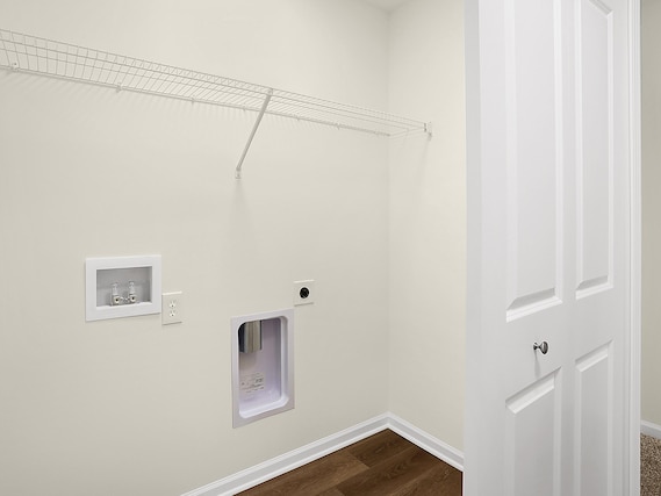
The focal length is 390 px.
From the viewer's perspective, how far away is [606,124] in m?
1.28

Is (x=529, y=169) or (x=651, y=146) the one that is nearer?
(x=529, y=169)

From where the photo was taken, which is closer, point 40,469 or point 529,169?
point 529,169

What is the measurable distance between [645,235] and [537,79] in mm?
1805

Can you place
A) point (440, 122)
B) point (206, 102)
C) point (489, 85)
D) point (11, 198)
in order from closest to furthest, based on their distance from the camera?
point (489, 85)
point (11, 198)
point (206, 102)
point (440, 122)

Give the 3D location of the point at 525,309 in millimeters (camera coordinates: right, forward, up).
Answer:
(486, 987, -154)

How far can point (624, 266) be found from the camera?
1.36 metres

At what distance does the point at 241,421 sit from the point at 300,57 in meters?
1.82

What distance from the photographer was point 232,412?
5.95 ft

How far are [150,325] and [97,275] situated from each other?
0.94ft

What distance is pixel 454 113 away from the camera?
2016 millimetres

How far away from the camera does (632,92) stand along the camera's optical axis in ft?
4.49

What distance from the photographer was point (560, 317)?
109 centimetres

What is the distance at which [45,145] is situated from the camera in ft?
4.44

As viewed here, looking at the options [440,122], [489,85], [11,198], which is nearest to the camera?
[489,85]

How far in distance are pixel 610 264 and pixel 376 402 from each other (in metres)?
1.54

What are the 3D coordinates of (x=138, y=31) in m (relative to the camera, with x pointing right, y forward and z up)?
(-0.76, 1.51, 0.85)

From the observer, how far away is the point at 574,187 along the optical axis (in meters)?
1.13

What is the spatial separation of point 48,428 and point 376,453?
5.11 feet

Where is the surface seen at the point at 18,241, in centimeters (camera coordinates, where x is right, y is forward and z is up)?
(-108, 131, 2)

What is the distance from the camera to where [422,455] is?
83.7 inches

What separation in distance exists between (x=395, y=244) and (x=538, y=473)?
1477 mm

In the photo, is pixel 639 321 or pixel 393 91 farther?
pixel 393 91
